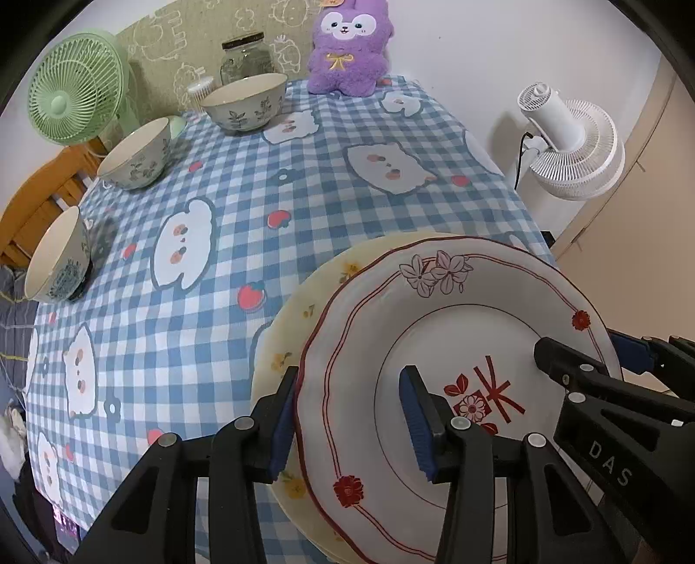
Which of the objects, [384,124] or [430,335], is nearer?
[430,335]

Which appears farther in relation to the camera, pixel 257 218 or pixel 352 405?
pixel 257 218

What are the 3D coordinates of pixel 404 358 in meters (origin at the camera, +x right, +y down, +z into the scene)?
(0.027, 0.028, 0.132)

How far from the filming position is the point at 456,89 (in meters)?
0.428

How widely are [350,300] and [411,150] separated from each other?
9.43 inches

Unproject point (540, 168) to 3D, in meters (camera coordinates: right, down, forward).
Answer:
(0.434, -0.309, 0.438)

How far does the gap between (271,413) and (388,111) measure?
1.310ft

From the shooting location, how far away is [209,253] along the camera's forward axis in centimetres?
21.1

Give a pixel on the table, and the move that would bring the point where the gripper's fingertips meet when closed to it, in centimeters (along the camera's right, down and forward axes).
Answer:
(304, 174), offset (-4.7, -16.8, 11.9)

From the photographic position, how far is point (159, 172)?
0.260 m

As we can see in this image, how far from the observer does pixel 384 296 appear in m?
0.129

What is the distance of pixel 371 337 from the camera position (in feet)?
0.411

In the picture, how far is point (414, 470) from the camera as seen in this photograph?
0.369 feet

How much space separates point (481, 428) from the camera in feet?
0.235

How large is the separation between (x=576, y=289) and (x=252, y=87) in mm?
450

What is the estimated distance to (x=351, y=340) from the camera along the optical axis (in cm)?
12.1

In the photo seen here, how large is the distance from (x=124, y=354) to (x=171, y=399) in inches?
2.90

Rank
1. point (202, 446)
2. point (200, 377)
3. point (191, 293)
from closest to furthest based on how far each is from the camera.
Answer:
point (202, 446)
point (200, 377)
point (191, 293)
